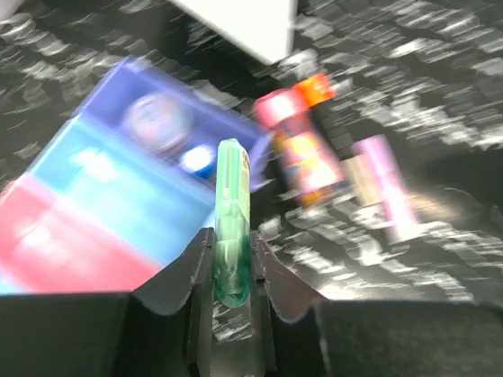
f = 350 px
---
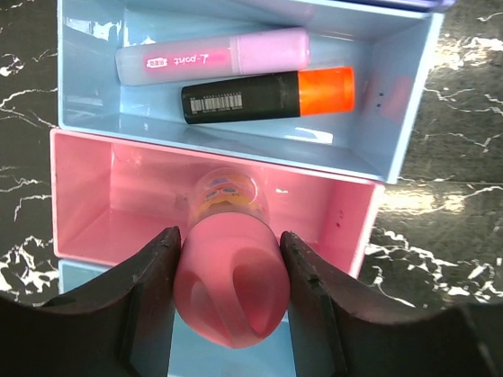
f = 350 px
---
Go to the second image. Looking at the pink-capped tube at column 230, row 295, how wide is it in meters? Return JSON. {"estimate_m": 0.038}
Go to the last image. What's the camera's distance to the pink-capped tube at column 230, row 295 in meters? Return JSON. {"estimate_m": 0.116}
